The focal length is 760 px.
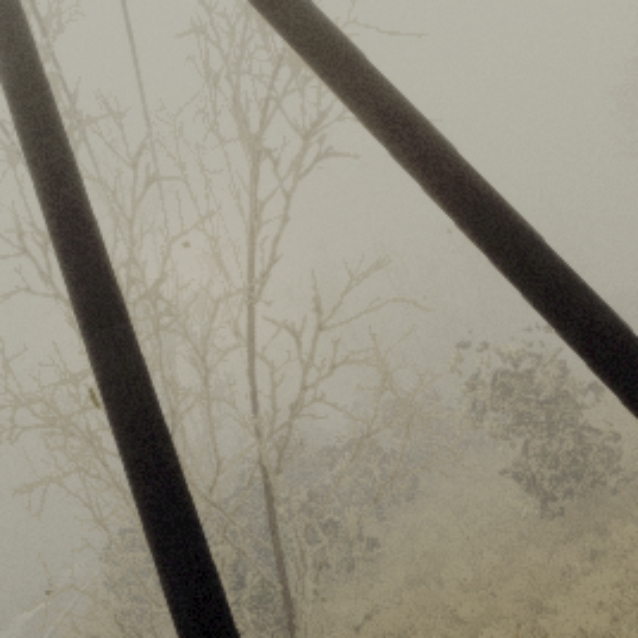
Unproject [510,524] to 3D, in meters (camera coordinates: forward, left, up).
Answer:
(18.61, -3.90, -4.42)

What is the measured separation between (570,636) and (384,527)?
11.5 meters

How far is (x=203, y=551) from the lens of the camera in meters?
3.48

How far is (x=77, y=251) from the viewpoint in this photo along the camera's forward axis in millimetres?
3518

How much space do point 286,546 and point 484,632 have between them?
7.68 m

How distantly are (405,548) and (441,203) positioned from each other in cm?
1764

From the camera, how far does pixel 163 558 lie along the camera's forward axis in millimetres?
3419

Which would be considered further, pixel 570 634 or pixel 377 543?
pixel 377 543

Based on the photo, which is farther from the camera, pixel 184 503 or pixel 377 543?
pixel 377 543

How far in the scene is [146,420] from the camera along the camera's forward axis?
3472 mm

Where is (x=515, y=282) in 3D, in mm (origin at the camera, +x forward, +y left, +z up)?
(3913, -875, 196)

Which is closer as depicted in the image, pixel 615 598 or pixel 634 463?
pixel 615 598

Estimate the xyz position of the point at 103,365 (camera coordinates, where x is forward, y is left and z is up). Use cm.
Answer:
(348, 103, -22)

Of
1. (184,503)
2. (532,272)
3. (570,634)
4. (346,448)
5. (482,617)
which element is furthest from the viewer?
(346,448)

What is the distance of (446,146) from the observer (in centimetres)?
387

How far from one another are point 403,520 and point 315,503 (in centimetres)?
374

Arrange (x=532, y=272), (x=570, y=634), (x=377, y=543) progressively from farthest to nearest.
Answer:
(x=377, y=543) → (x=570, y=634) → (x=532, y=272)

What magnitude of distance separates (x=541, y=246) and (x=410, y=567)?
609 inches

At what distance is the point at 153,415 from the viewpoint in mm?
3505

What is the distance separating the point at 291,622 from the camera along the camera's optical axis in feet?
33.0
